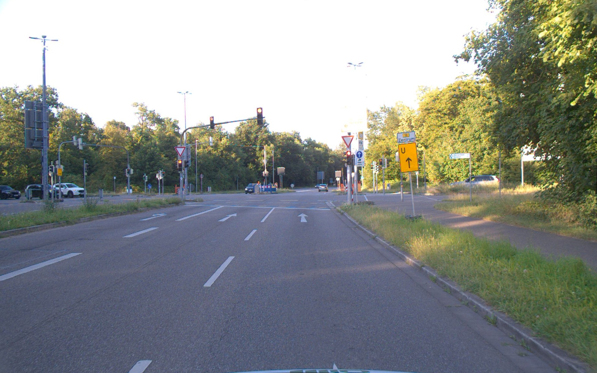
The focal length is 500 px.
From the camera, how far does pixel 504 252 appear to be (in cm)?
853

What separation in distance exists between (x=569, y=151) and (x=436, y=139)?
6303cm

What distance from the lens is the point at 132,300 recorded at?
21.3ft

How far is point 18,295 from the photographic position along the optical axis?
22.1 ft

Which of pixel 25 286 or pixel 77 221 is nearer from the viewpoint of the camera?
pixel 25 286

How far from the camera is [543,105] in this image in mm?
16039

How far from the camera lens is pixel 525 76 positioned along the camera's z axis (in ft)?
57.8

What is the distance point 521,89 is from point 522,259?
47.1ft

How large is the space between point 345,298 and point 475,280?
1.87 m

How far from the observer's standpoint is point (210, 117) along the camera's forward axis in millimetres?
35732

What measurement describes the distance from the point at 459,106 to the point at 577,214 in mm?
60859

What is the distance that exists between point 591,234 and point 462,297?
660 centimetres

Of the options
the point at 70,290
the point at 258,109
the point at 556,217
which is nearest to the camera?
the point at 70,290

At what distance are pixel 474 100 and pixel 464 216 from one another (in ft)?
185

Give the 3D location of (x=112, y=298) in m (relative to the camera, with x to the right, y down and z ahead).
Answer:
(-2.50, 1.44, 6.56)

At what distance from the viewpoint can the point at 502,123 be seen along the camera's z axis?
18.0 meters

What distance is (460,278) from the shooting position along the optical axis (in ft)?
24.2

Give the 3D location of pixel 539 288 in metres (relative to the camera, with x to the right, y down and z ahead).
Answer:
(2.82, 1.19, 6.01)

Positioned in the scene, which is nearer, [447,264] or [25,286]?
[25,286]

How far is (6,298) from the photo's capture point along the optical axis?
21.6ft

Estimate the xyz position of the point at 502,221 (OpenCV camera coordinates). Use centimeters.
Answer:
(635, 117, 1603)

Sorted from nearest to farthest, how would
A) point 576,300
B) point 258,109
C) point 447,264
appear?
1. point 576,300
2. point 447,264
3. point 258,109

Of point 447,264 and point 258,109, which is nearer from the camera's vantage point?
point 447,264
